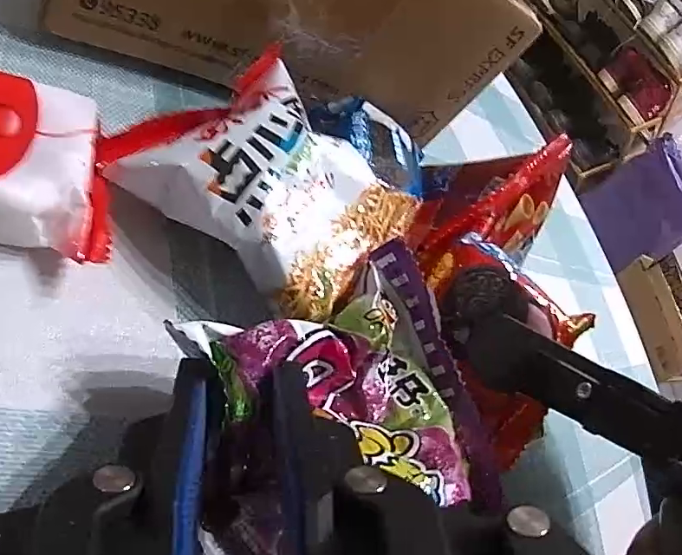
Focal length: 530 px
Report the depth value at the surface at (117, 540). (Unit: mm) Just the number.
65
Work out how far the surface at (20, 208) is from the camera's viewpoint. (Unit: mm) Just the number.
144
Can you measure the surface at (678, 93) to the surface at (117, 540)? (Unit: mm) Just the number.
2318
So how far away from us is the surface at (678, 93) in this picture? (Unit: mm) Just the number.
1726
